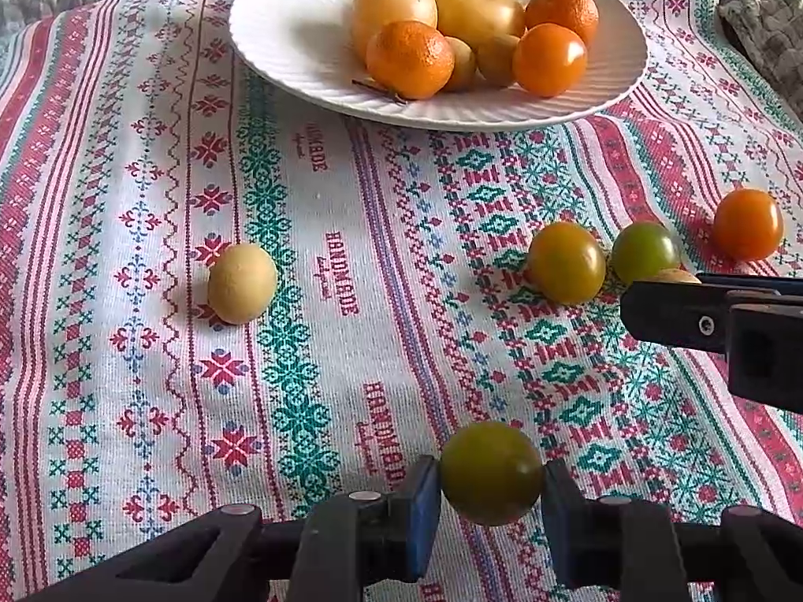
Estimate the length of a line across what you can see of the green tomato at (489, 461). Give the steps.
True size ≈ 2.7 cm
Opposite edges: (484, 422), (499, 525)
Size in the image = √((499 - 484)² + (525 - 422)²) = 104 px
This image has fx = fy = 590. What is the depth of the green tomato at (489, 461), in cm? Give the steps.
Depth = focal length · true size / size in the image = 590 · 2.7 / 104 = 15.3 cm
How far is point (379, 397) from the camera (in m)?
0.19
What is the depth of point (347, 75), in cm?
24.9
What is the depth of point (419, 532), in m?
0.11
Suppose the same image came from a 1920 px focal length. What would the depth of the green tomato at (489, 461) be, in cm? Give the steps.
Depth = focal length · true size / size in the image = 1920 · 2.7 / 104 = 49.8 cm
